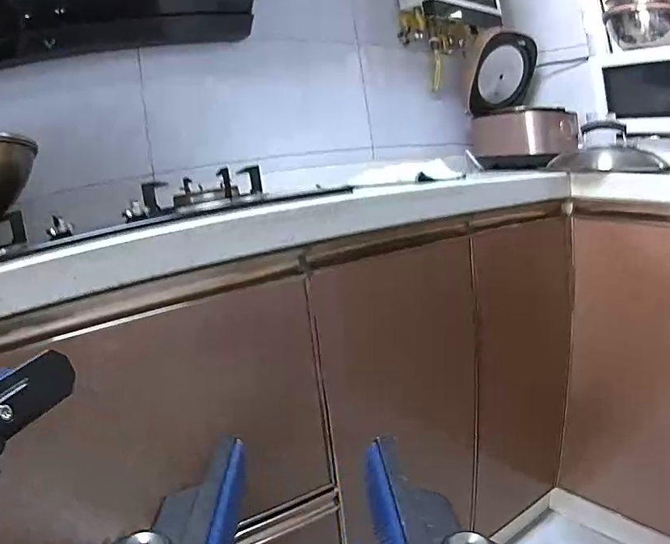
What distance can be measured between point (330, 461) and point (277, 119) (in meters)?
0.828

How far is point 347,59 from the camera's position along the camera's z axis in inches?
49.58

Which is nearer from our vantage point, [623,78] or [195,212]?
[195,212]

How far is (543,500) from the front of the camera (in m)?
1.013

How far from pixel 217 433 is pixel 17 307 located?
26.8 centimetres

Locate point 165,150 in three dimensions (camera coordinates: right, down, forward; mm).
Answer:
(-365, -272, 1024)

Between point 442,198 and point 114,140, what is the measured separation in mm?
694

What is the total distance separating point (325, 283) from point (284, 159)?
2.152ft

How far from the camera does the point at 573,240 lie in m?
0.907

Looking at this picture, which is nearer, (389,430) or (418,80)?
(389,430)

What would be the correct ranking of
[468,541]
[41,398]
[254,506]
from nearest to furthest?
[468,541] → [41,398] → [254,506]

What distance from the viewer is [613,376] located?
2.858ft

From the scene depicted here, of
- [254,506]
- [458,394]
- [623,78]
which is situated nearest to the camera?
[254,506]

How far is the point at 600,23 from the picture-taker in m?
1.253

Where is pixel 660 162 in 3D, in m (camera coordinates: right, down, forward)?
(0.651, -0.235, 0.828)

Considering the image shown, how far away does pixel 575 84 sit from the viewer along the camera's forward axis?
1342 mm

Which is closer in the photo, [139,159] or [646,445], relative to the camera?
[646,445]

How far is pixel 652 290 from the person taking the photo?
2.548ft

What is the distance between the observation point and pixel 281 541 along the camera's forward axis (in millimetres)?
605

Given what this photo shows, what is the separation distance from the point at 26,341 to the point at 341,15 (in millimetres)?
1167

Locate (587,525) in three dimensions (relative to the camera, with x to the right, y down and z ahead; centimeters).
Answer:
(60.6, 57.4, 95.3)

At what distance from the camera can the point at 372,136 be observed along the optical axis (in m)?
1.321

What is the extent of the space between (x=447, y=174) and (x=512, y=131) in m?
0.553
